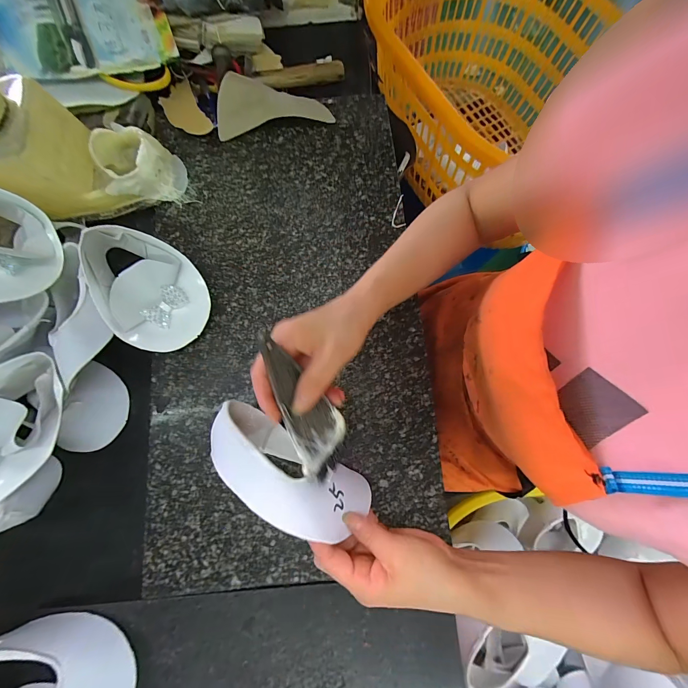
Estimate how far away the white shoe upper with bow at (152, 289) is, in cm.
38.6
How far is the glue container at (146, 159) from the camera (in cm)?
41.4
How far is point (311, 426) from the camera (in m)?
0.244
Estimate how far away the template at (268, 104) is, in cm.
43.7
